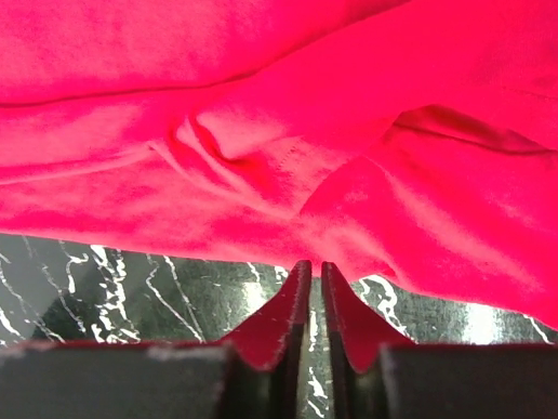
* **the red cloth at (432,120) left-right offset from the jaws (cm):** right: 5
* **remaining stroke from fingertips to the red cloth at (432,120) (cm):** 5
